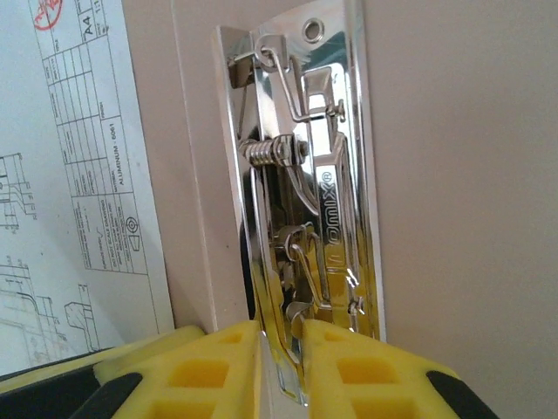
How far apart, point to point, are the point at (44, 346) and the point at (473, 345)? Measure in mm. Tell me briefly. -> The 3D distance between the point at (44, 346) and the point at (473, 345) comes to 197 mm.
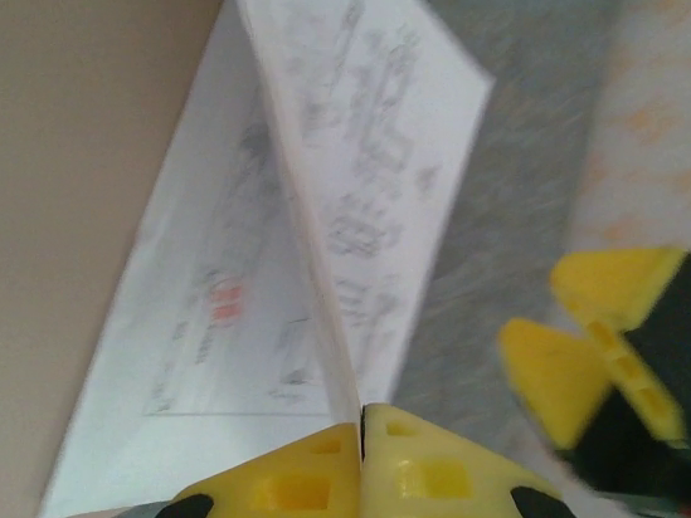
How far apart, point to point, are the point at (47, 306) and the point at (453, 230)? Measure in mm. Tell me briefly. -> The 3D distance between the point at (47, 306) and the point at (453, 230) comes to 270 mm.
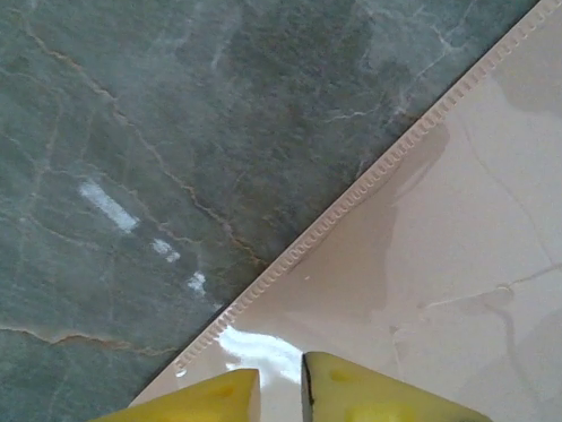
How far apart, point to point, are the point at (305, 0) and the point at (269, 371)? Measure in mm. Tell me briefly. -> The 3D distance between the point at (305, 0) and the point at (269, 371) comes to 91 mm.
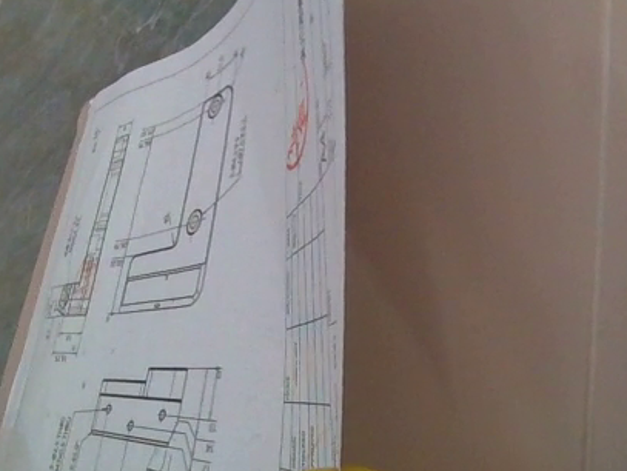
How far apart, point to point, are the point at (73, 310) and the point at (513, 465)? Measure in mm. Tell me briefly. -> The 3D distance between the point at (73, 310) and the point at (513, 465) comes to 176 mm.
